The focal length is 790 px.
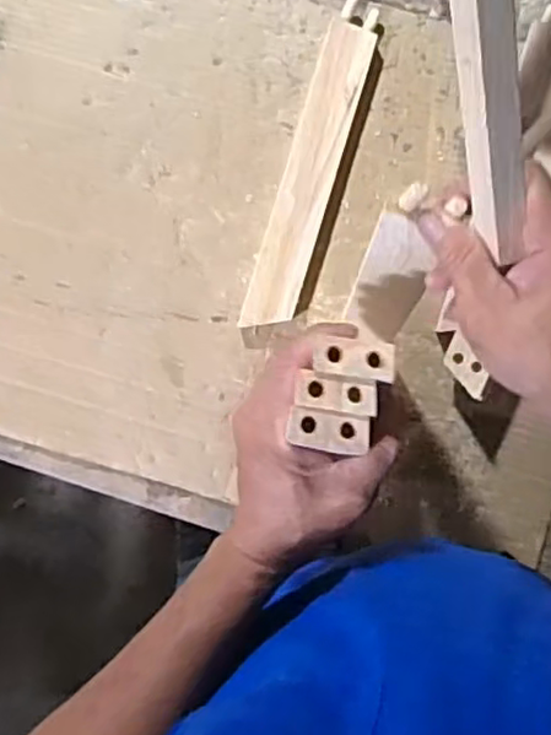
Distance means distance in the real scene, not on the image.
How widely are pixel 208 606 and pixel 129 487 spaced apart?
0.928 ft

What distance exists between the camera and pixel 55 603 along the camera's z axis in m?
1.483

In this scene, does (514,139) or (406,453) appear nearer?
(514,139)

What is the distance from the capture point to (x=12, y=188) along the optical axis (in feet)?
2.429

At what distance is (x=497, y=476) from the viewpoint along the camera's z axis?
71.3 cm

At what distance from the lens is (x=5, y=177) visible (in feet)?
2.427

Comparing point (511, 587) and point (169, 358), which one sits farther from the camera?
point (169, 358)

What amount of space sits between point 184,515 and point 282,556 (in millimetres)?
277

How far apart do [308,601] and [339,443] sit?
4.29 inches

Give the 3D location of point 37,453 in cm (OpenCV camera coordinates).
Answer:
(-21.7, 7.7, 73.9)

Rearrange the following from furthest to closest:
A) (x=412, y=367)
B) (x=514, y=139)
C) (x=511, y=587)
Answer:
(x=412, y=367) → (x=511, y=587) → (x=514, y=139)

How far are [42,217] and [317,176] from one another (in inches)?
10.26

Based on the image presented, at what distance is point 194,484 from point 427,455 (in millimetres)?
213

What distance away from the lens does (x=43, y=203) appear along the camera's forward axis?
0.739 meters

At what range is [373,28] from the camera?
699mm

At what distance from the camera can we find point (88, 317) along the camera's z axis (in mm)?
735

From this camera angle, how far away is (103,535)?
1.450 m

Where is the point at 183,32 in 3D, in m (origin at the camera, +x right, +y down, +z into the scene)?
(-0.087, -0.316, 0.728)

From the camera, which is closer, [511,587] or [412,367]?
[511,587]

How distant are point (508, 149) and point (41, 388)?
50.6cm

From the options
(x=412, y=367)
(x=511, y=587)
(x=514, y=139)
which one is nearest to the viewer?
(x=514, y=139)

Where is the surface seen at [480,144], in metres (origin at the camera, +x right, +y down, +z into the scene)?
(0.096, -0.105, 0.361)

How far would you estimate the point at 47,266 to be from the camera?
0.739 meters
